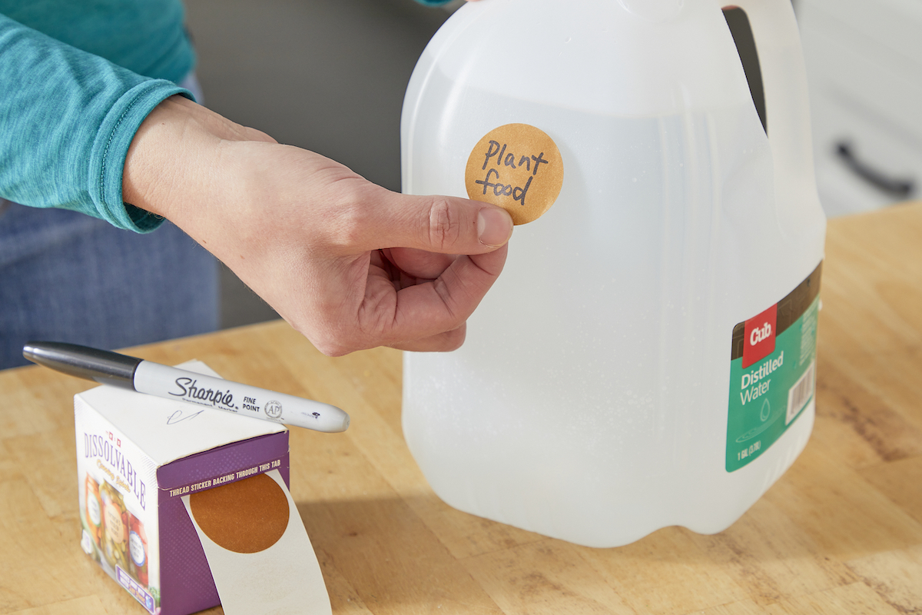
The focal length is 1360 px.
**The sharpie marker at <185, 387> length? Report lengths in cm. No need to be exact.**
13 centimetres

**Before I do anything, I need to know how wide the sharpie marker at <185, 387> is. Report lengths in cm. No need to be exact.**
1 centimetre

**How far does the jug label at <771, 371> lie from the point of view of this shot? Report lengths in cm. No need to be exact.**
55 centimetres

